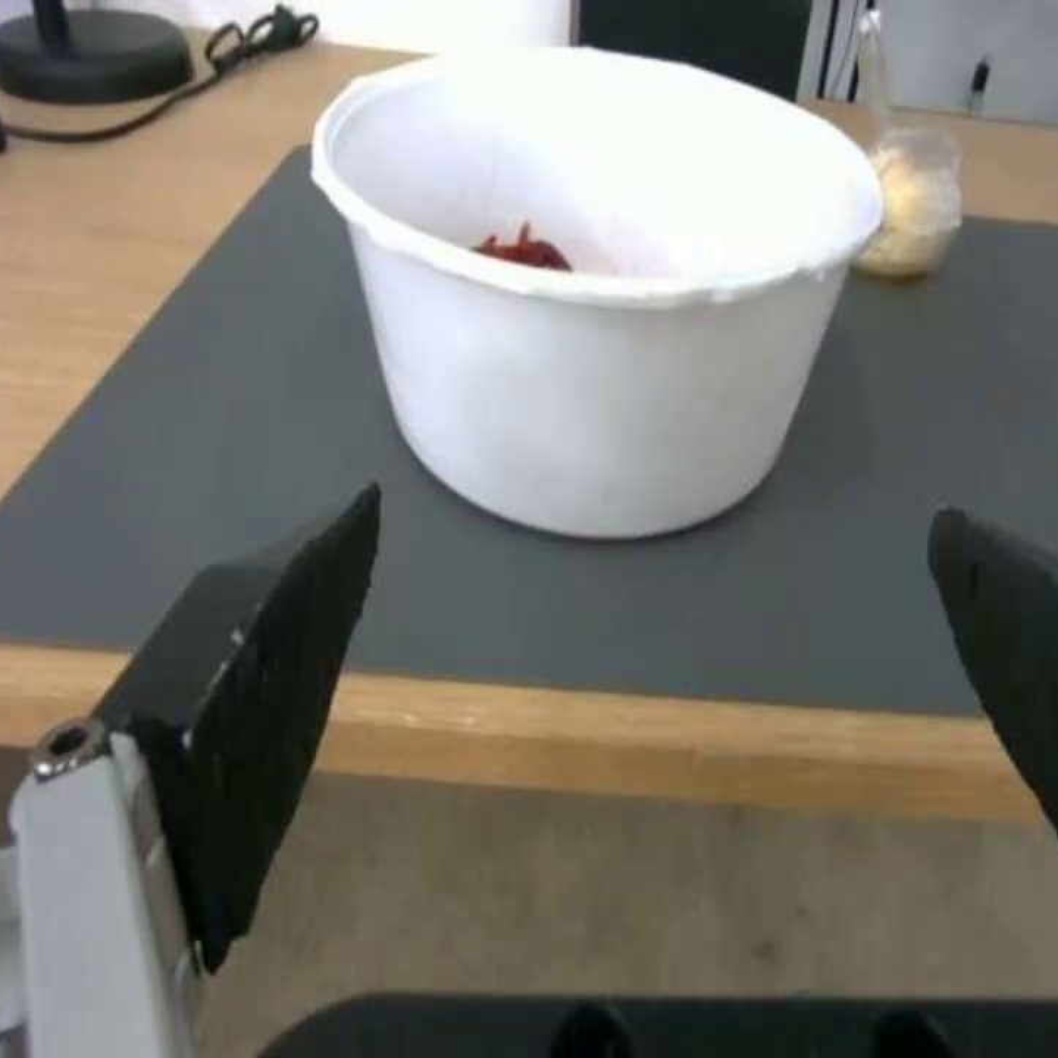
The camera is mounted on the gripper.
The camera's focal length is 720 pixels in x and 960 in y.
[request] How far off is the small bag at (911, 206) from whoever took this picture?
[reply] It's roughly 44.0 centimetres from the lens.
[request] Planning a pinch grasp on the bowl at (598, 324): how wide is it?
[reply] The bowl at (598, 324): about 19.3 centimetres.
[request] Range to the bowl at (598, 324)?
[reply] The camera is 21.9 centimetres from the bowl at (598, 324).
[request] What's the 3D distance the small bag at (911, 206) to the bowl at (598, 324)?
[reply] Around 31.3 centimetres, point to point.
